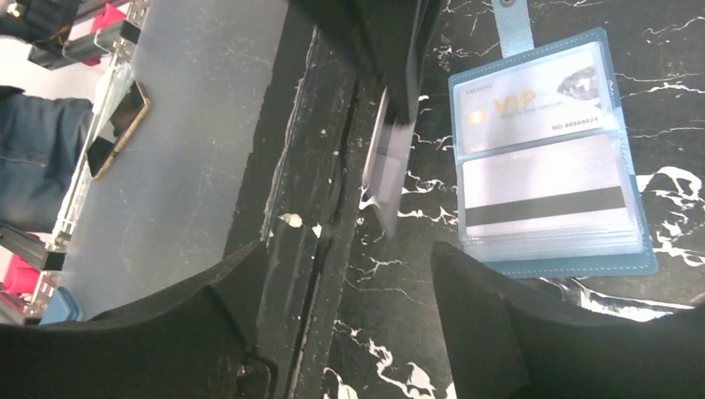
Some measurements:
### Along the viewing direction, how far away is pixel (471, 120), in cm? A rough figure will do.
It's 26 centimeters away.

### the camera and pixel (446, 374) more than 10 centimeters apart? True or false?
True

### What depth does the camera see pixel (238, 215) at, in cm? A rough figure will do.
The camera is 39 centimeters from pixel (238, 215).

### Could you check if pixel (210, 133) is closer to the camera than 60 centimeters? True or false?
True

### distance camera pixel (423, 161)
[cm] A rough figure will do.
Roughly 29 centimeters from the viewpoint.

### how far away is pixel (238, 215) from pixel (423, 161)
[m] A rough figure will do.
It comes to 0.21 meters.

